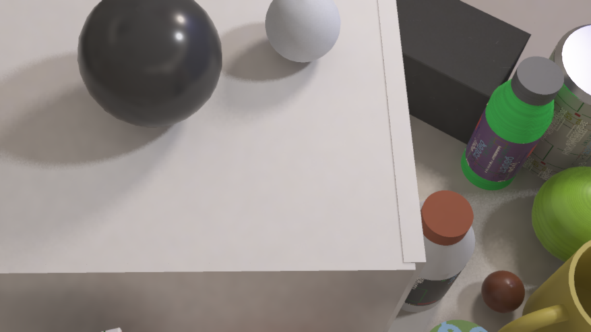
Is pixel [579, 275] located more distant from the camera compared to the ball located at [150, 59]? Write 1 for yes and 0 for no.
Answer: 1
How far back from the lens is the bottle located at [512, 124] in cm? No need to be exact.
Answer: 47 cm
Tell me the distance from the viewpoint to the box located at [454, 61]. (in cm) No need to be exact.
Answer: 52 cm
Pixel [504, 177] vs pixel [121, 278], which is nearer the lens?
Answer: pixel [121, 278]
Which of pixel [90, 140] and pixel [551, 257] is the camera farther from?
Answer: pixel [551, 257]
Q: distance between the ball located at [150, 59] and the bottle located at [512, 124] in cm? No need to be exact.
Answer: 26 cm
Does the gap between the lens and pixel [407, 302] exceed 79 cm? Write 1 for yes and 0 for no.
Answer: 0
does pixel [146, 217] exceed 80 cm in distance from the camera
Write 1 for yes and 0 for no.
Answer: 0
